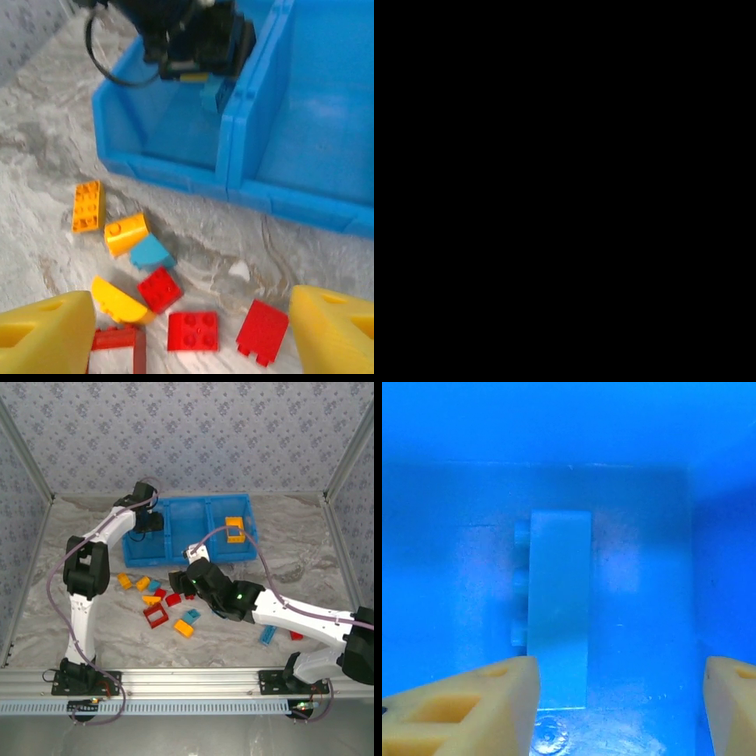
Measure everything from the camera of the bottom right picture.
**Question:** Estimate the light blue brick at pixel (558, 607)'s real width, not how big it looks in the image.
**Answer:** 18 mm

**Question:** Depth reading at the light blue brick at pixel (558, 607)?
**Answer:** 107 mm

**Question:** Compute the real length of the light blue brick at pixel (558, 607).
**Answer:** 62 mm

